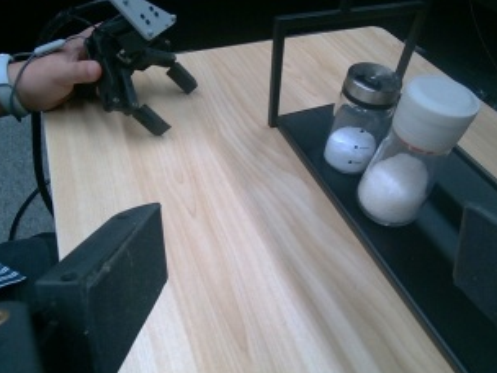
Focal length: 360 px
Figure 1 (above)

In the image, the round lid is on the right.
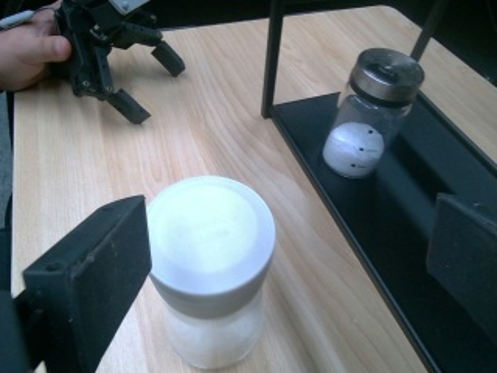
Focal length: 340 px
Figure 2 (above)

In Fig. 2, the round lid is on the right.
